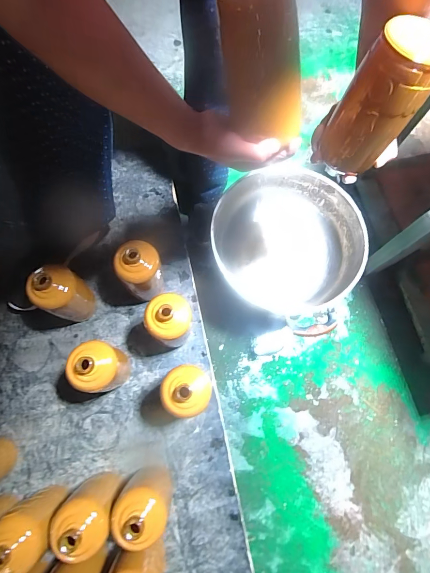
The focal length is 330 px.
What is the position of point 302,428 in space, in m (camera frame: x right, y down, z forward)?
(0.206, 0.334, 0.770)

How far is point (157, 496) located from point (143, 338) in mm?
294

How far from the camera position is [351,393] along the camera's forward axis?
0.799 metres

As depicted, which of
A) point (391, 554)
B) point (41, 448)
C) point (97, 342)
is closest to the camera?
point (97, 342)

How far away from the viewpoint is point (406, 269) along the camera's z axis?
0.838m

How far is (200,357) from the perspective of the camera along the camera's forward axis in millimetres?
690

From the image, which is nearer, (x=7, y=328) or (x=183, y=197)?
(x=7, y=328)

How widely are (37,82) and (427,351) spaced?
0.933 meters

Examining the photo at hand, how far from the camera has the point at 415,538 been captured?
28.13 inches

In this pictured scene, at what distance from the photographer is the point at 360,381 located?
80.8 centimetres

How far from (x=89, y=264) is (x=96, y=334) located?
0.161 metres

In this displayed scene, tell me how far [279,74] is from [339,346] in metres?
0.660

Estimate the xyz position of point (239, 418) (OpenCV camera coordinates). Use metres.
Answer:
(0.059, 0.312, 0.768)

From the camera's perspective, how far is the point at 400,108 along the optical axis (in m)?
0.355

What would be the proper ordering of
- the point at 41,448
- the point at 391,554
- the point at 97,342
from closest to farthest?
the point at 97,342 → the point at 41,448 → the point at 391,554

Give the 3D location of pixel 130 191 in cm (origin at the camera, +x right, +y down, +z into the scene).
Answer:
(-20.6, -23.4, 79.6)

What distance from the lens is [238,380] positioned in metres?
0.796

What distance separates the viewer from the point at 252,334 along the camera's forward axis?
0.826m

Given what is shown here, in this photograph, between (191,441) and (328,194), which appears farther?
(328,194)

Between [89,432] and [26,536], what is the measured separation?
18.6 centimetres

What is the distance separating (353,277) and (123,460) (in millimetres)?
591

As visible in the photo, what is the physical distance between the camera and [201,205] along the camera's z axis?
836 mm

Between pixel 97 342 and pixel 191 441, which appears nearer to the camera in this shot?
pixel 97 342
